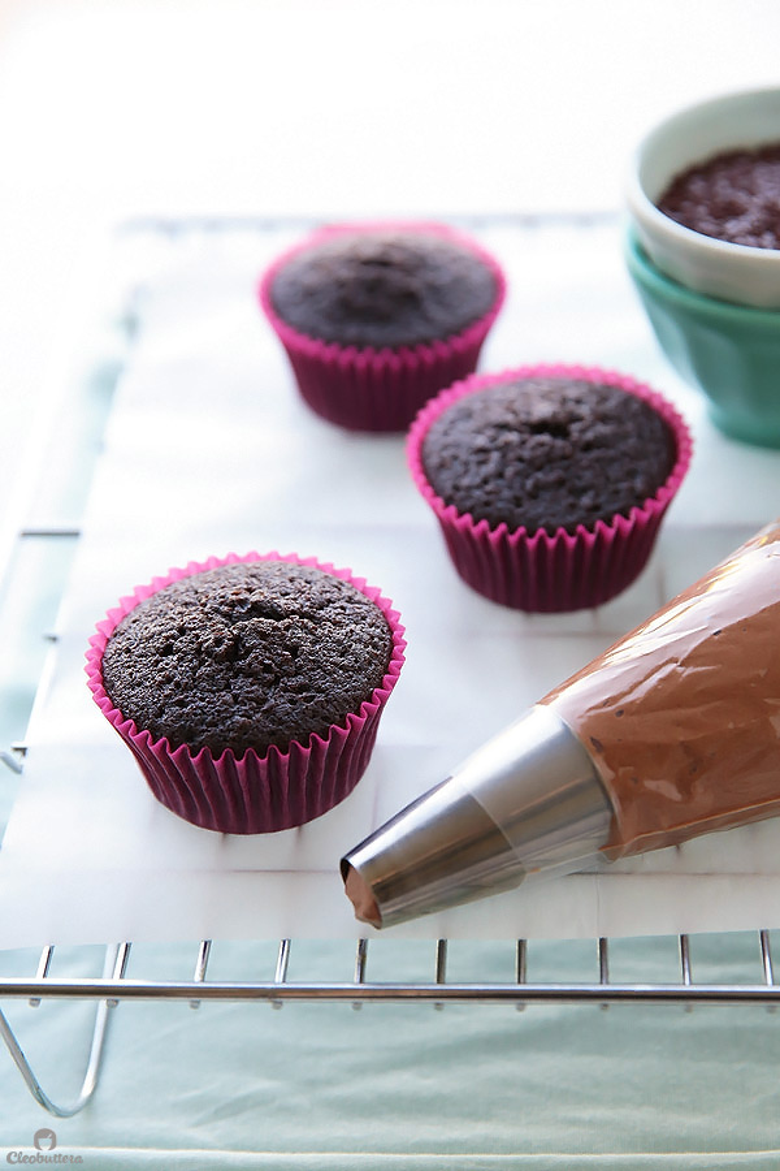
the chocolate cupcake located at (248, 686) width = 6.6 cm
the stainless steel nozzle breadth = 2.7 cm
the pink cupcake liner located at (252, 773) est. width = 6.1 cm
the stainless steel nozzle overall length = 5.7 cm
